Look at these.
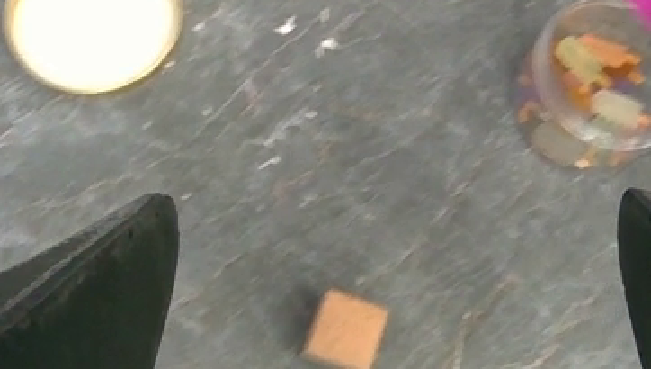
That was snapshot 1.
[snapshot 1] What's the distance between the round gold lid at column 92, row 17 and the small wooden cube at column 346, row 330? 20.8 cm
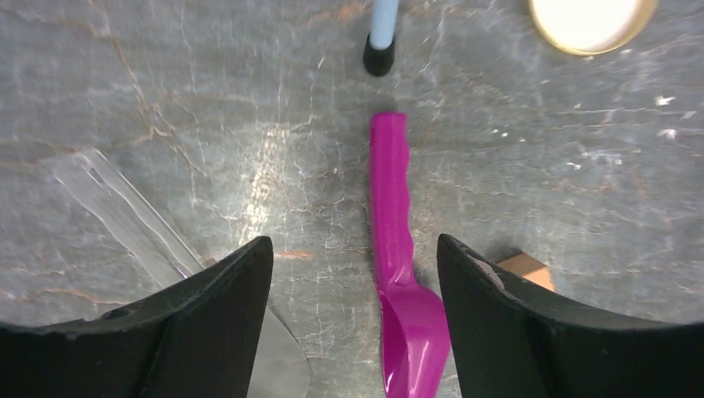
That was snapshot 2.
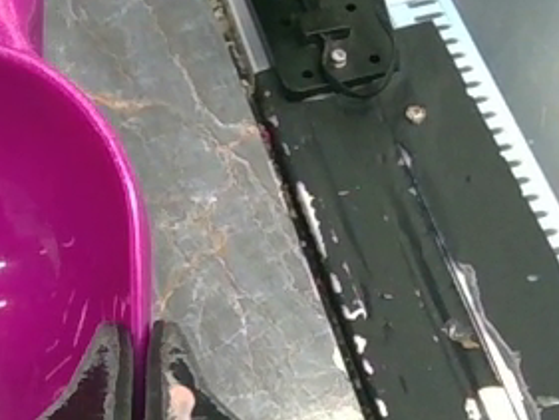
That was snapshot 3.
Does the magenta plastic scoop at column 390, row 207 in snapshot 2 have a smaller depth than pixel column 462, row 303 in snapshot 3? yes
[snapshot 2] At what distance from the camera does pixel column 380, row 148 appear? 22.7 cm
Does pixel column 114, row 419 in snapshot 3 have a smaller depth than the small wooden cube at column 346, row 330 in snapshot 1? yes
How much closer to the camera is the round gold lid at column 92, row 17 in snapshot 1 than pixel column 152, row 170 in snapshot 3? 6.2 cm
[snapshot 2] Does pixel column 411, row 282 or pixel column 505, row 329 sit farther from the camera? pixel column 411, row 282
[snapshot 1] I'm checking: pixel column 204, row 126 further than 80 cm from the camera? no
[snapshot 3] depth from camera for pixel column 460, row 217 46.7 cm
